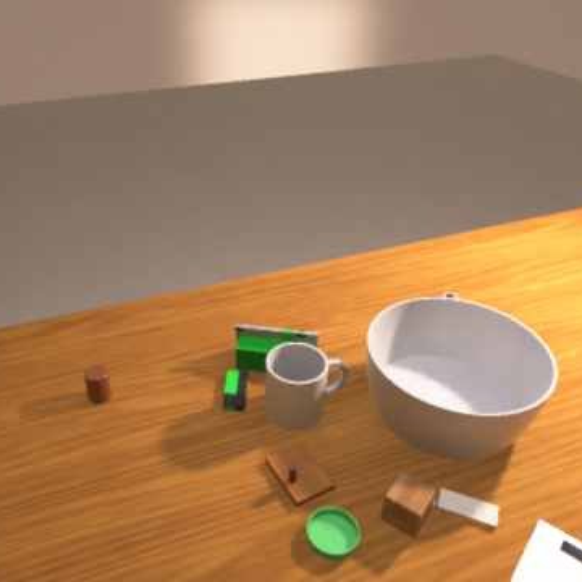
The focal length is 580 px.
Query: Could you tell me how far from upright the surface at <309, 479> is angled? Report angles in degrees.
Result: 90 degrees.
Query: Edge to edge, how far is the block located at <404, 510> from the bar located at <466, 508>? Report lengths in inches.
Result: 0.4 inches.
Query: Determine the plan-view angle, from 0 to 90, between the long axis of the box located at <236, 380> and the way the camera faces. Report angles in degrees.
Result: 1 degree.
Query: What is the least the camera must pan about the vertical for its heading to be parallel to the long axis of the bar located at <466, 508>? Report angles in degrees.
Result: 73 degrees.
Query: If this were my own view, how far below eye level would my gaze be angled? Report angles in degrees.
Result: 34 degrees.
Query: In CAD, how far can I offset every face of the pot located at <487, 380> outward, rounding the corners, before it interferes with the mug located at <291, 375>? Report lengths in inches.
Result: 1.1 inches.
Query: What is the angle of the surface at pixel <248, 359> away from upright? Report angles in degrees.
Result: 1 degree.
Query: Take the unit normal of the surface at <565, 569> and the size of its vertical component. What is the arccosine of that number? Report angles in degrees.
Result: 0 degrees.
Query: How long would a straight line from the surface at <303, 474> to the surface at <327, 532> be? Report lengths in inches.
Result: 3.2 inches.
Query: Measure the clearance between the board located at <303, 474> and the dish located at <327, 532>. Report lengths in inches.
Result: 0.9 inches.
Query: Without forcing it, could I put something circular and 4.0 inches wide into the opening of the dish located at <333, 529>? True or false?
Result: False.
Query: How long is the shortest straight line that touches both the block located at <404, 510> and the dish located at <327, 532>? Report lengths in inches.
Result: 1.4 inches.
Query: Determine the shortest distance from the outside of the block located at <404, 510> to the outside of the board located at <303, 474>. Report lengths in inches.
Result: 2.5 inches.
